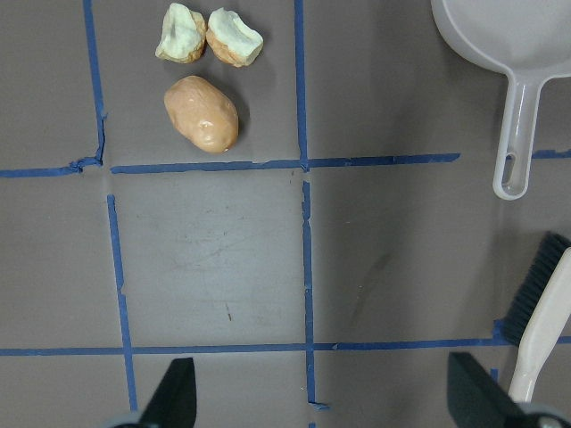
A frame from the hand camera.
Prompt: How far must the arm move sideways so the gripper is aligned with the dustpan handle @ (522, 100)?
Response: 221 mm to the right to line up with the dustpan handle @ (522, 100).

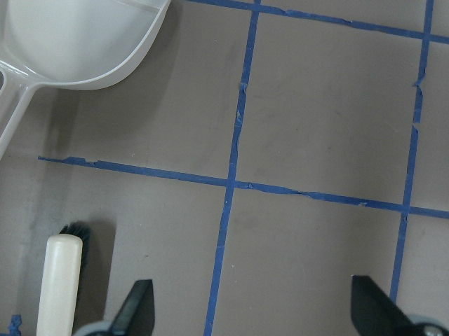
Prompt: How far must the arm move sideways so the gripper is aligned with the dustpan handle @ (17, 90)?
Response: 244 mm to the left to line up with the dustpan handle @ (17, 90).

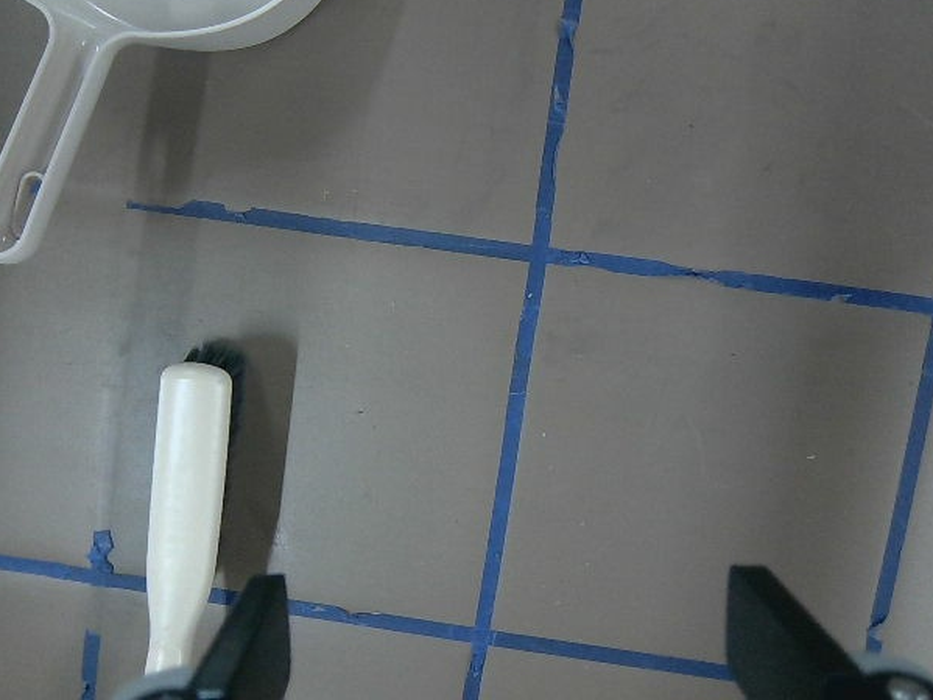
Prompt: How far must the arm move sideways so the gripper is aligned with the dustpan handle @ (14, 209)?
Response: 230 mm to the left to line up with the dustpan handle @ (14, 209).

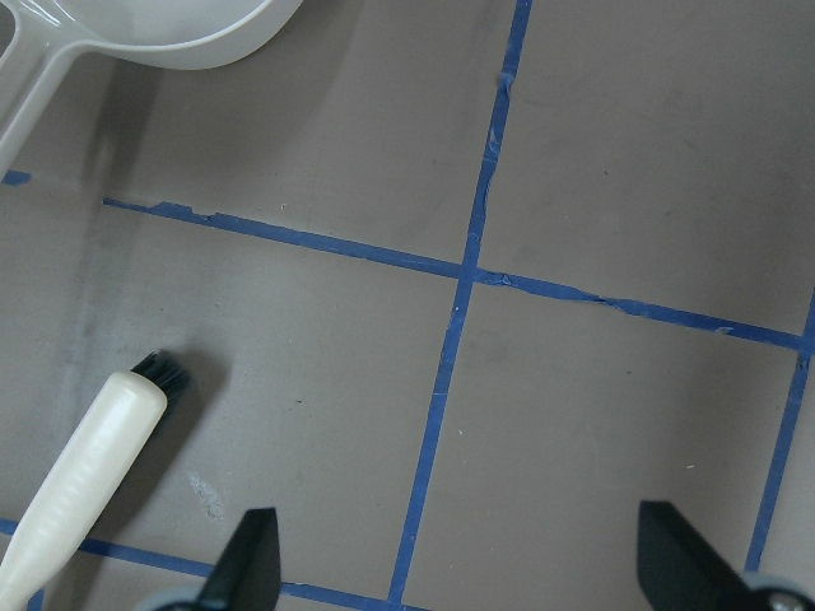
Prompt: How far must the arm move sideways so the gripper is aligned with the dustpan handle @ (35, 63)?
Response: 223 mm to the left to line up with the dustpan handle @ (35, 63).

